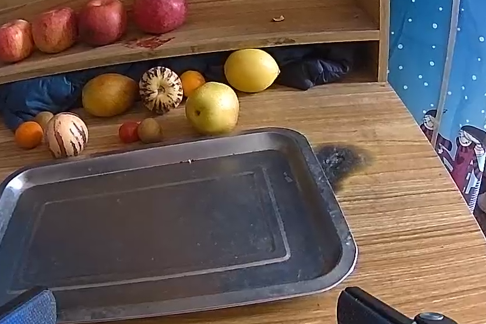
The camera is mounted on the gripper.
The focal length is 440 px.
farther from lens, the metal tray at (218, 221) or the large yellow-brown fruit at (108, 95): the large yellow-brown fruit
the large yellow-brown fruit at (108, 95) width across: 6.7 centimeters
the metal tray at (218, 221) to the large yellow-brown fruit at (108, 95) dist: 23.1 centimeters
